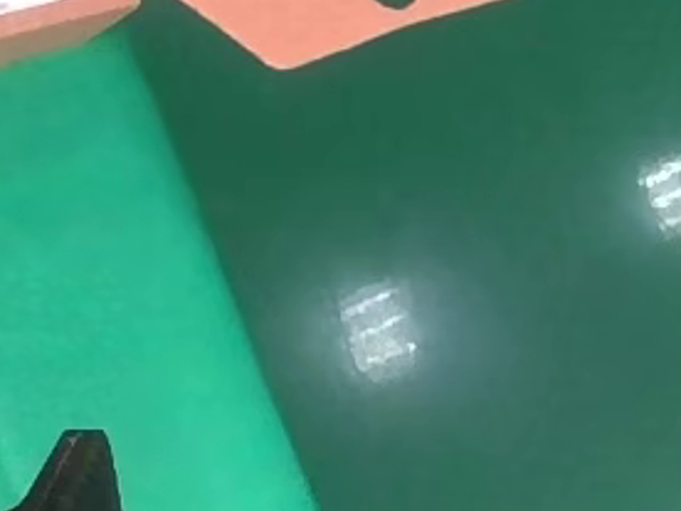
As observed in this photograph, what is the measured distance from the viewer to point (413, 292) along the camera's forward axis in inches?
18.18

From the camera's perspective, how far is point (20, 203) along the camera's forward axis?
0.371 meters

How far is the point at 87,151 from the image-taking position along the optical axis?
387mm

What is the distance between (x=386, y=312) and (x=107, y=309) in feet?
0.403

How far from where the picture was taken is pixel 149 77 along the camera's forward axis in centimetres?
40.7

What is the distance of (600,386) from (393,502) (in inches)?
5.54

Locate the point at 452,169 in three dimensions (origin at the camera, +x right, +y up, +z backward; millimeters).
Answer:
(50, 37, -487)

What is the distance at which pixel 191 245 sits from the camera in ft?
1.326

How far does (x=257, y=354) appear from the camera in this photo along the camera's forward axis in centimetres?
41.3

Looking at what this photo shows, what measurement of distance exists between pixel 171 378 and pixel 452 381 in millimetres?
135

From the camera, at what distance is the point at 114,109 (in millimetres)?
396

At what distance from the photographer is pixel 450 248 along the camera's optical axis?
1.569 feet

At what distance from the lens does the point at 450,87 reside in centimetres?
49.3

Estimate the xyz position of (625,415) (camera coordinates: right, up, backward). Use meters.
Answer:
(0.143, -0.081, -0.529)

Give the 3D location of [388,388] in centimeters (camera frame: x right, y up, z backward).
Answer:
(2.0, -5.6, -44.7)
